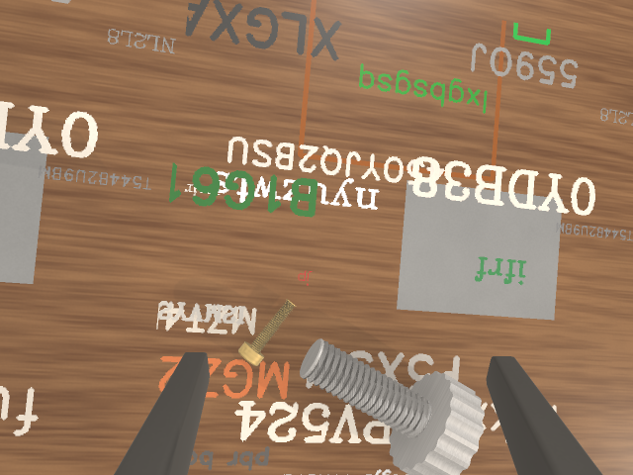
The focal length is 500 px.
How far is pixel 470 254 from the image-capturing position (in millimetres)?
211

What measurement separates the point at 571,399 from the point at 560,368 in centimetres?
1.5

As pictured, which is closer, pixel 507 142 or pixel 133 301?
pixel 133 301

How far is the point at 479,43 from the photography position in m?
0.21

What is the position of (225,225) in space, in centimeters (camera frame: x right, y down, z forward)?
(-3.5, -0.5, 19.2)

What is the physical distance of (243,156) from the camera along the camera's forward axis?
194mm

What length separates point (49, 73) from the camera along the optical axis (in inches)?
7.14

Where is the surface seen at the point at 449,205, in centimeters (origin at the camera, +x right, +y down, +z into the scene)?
(5.6, -1.4, 21.0)

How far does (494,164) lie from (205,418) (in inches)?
6.21

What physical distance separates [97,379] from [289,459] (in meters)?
0.08

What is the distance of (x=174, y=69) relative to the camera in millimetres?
190

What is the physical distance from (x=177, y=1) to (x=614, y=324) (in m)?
0.23

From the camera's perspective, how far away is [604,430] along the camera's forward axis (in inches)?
8.74

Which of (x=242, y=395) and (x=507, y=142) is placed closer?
(x=242, y=395)

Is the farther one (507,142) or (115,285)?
(507,142)

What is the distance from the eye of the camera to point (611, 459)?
0.729 ft

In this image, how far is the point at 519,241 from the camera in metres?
0.22
